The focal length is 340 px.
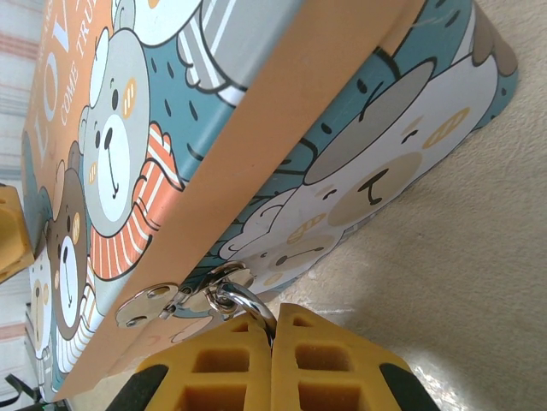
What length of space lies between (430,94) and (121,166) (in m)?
0.06

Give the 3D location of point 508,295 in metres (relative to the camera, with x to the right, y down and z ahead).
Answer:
(0.056, 0.022, 0.079)

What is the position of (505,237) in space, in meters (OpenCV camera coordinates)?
(0.056, 0.008, 0.080)

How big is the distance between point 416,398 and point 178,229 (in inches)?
1.88

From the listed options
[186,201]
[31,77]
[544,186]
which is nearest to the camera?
[186,201]

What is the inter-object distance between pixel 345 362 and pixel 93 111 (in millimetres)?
79

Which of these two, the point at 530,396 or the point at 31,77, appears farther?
the point at 31,77

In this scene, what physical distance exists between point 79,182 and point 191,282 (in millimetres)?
38

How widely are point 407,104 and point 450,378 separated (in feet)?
0.24

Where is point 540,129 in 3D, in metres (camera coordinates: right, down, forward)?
(0.061, -0.017, 0.075)

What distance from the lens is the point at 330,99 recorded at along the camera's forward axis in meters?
0.05

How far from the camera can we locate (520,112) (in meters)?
0.08

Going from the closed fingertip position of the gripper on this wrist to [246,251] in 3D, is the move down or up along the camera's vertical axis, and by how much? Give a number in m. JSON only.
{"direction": "up", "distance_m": 0.022}

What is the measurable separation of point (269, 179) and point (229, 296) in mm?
37

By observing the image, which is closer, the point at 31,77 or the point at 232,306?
the point at 232,306

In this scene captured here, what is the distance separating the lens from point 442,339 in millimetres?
90

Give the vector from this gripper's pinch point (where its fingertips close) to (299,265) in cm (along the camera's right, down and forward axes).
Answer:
(0.9, -1.3, 1.9)

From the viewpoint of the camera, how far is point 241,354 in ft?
0.24

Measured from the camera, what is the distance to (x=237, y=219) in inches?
2.63

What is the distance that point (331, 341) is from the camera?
0.239 feet

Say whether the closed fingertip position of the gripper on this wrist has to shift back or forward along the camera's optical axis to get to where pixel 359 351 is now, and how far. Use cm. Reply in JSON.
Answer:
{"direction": "back", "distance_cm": 2.5}

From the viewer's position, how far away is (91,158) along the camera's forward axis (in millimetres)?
78

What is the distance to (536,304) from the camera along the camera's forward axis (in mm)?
75

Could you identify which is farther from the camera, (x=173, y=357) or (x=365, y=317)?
(x=365, y=317)

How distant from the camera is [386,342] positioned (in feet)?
0.33

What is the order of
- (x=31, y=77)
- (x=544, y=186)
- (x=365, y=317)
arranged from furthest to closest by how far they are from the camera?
(x=31, y=77) > (x=365, y=317) > (x=544, y=186)

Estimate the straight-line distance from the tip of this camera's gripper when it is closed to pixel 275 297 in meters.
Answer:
0.04
